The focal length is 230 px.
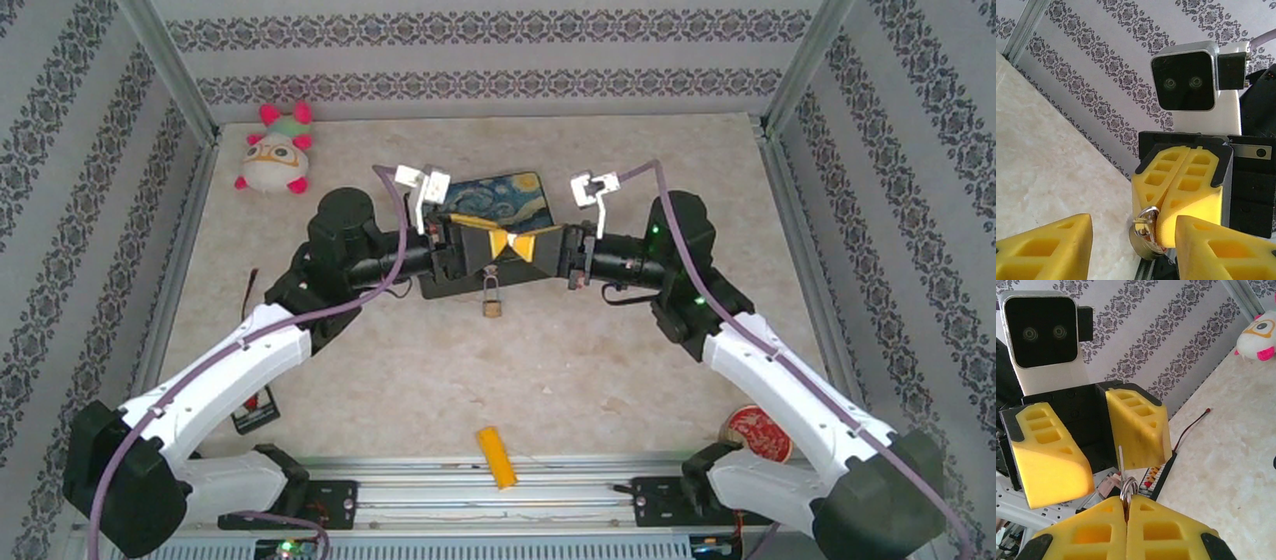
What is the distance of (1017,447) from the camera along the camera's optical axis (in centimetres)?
9.6

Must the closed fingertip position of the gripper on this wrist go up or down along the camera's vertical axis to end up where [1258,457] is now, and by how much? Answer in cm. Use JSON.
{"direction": "down", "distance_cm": 3.3}

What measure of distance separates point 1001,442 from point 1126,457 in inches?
3.31

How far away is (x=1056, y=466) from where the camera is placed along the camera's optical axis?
93 millimetres

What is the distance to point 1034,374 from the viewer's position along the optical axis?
154mm

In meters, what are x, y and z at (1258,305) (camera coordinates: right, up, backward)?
(0.392, 0.369, -0.757)

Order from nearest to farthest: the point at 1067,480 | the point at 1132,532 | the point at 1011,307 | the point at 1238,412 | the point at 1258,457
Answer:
the point at 1132,532
the point at 1067,480
the point at 1011,307
the point at 1258,457
the point at 1238,412

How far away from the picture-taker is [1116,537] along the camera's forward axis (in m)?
0.062

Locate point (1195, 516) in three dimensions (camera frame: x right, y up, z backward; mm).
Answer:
(116, -190, -453)

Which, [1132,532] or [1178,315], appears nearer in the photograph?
[1132,532]

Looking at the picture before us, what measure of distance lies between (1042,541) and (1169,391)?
2.488 ft

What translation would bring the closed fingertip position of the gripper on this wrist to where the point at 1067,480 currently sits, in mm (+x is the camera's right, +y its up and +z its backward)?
(-24, 11, -1)

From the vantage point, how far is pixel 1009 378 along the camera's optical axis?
0.201 metres

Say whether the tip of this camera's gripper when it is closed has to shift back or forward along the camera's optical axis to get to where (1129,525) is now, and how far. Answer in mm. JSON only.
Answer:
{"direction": "back", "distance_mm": 25}

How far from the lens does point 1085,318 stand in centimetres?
15.5

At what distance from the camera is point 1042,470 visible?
95 millimetres

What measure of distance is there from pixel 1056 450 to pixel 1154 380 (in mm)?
694

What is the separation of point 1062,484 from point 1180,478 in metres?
0.487

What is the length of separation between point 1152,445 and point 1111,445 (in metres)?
0.060

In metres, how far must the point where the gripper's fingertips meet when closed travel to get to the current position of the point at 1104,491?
0.584

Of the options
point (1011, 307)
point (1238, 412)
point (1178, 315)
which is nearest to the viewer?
point (1011, 307)

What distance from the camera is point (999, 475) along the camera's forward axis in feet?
1.008

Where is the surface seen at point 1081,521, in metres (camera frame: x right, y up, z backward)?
(-0.017, -0.032, -0.070)

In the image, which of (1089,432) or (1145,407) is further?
(1089,432)

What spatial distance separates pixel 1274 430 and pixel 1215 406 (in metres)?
0.194

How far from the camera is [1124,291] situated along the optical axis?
66.3 centimetres
